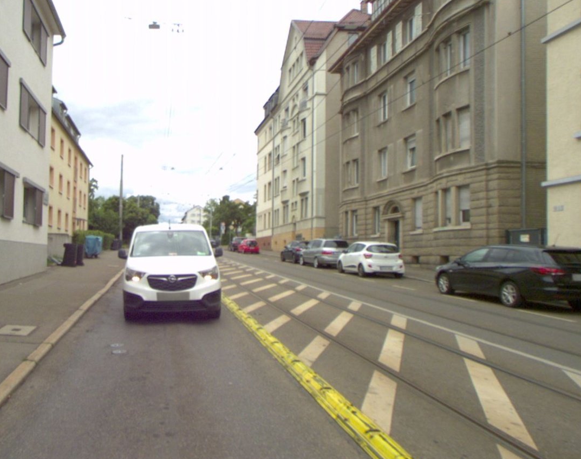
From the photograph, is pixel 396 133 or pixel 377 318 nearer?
pixel 377 318

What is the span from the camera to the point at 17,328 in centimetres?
735

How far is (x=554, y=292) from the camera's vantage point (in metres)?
12.2

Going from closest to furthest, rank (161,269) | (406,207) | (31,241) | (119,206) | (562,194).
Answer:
1. (161,269)
2. (31,241)
3. (562,194)
4. (406,207)
5. (119,206)

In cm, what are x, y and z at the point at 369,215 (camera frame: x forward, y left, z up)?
(3205, -416, 81)

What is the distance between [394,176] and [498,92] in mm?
8463

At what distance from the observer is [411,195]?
27279 millimetres

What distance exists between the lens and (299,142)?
43.5 meters

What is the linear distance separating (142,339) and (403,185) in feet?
73.5

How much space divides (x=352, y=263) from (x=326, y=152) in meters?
19.5

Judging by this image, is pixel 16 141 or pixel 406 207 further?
pixel 406 207

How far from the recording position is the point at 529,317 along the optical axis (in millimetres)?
12239

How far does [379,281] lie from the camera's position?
2031 centimetres

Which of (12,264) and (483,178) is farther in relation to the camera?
(483,178)

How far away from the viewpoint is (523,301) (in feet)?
42.0

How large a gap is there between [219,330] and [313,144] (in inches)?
1341

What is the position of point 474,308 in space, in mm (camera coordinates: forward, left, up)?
(13070, -3996, -1862)

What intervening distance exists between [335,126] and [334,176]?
3972 millimetres

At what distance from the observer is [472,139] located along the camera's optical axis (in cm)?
2221

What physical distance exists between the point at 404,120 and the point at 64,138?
881 inches

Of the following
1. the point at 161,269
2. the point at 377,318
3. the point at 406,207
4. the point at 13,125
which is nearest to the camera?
the point at 161,269

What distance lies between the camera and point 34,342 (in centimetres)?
655

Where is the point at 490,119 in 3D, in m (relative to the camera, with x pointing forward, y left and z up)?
(21.60, -7.10, 4.18)
